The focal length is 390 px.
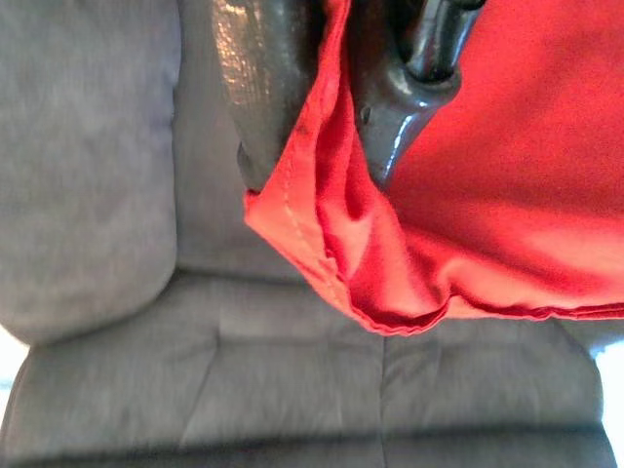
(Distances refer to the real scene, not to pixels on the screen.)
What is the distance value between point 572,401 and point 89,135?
1179 mm

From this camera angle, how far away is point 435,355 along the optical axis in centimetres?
91.1

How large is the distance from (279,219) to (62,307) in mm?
639

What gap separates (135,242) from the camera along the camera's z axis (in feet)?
1.693

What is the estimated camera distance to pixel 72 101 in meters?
0.313

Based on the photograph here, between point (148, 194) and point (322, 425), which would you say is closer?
point (148, 194)

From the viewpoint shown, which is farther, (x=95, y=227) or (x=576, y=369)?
(x=576, y=369)

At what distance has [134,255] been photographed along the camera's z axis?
0.540m

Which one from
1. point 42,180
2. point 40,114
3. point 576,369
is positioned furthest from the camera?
point 576,369

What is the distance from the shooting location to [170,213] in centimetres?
53.3

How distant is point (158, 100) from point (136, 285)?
352mm

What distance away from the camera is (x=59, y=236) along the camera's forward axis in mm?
438

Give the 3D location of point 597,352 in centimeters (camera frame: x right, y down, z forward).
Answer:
(75.9, 32.1, 102.7)

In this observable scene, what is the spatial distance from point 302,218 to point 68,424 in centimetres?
78.3

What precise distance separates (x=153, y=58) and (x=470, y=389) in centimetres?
92.2

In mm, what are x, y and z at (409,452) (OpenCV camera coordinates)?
(207, 485, 845)

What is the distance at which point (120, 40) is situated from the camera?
308 millimetres

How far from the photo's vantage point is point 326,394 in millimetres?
812

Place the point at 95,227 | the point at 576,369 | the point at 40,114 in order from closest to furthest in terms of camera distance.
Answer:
1. the point at 40,114
2. the point at 95,227
3. the point at 576,369

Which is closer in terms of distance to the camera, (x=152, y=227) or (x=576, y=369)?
(x=152, y=227)

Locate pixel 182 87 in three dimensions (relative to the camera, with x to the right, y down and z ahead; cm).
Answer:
(-14.6, -16.1, 42.2)

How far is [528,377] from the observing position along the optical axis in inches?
37.24
